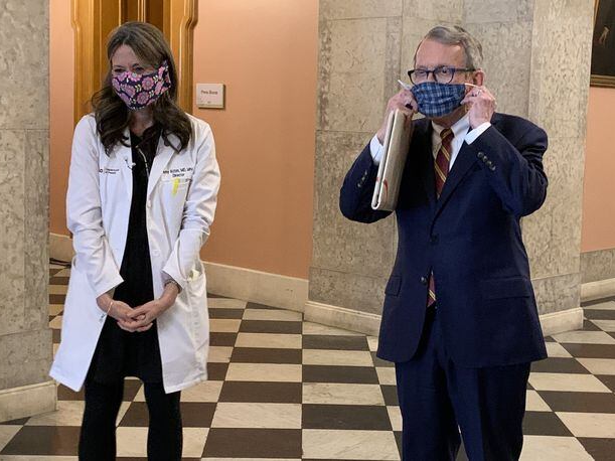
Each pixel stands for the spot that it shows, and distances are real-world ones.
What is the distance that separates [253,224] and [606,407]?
11.8 feet

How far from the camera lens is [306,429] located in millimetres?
4959

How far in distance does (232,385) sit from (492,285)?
3.13 metres

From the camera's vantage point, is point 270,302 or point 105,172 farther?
point 270,302

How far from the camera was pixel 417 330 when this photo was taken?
114 inches

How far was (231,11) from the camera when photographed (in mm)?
8232

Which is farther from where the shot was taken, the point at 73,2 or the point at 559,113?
the point at 73,2

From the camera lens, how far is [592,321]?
25.5ft

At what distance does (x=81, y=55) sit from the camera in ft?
31.6

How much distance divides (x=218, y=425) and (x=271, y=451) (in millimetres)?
470

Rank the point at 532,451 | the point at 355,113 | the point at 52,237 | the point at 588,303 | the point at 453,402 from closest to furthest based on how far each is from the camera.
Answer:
the point at 453,402, the point at 532,451, the point at 355,113, the point at 588,303, the point at 52,237

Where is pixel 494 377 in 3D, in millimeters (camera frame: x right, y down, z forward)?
(528, 416, 2859)

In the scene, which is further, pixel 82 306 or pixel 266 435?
pixel 266 435

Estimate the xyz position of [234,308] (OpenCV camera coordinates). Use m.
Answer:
(-0.57, 0.61, 7.93)

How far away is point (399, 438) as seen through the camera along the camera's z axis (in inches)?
191

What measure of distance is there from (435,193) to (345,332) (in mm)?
4275

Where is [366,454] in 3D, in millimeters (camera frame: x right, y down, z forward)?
(268, 1012, 4600)

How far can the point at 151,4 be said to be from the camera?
9.19m

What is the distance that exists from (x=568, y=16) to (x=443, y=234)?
4642 millimetres

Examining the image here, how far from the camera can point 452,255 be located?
2826mm

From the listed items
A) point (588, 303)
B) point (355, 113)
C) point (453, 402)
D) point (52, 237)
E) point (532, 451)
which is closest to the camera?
point (453, 402)

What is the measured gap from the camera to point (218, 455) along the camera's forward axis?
15.0 ft

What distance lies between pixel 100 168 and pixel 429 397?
128 centimetres
